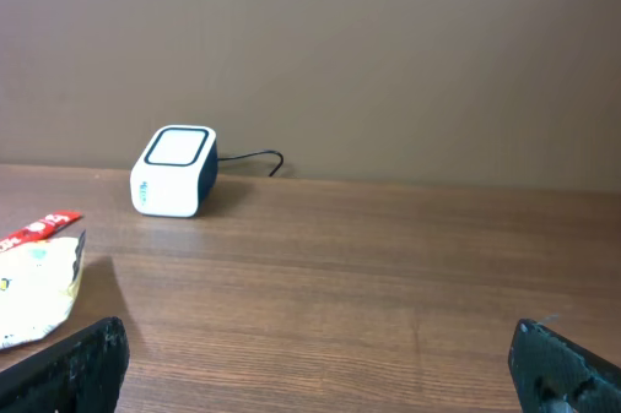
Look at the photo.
Current distance from fingertips to the snack bag seen at (1, 302)? Roughly is fine.
~33 cm
